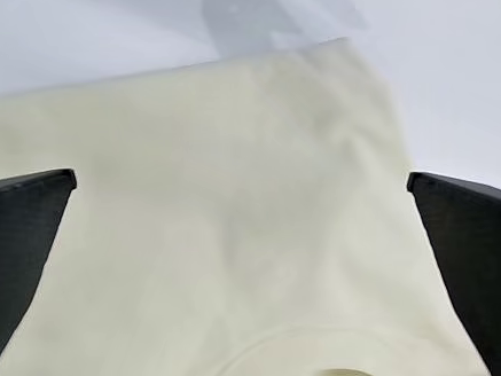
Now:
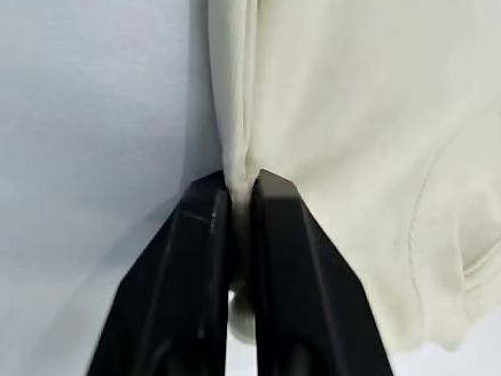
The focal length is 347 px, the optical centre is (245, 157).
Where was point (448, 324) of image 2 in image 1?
out of view
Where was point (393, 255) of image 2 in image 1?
out of view
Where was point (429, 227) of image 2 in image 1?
out of view
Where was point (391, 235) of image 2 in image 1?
out of view
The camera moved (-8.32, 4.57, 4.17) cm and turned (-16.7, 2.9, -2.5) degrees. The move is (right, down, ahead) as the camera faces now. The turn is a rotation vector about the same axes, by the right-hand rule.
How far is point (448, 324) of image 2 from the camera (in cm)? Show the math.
In image 1: out of view, so can't triangulate
Depth by eye ≈ 15.0 cm
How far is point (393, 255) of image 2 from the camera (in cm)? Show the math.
In image 1: out of view, so can't triangulate
Depth by eye ≈ 12.8 cm
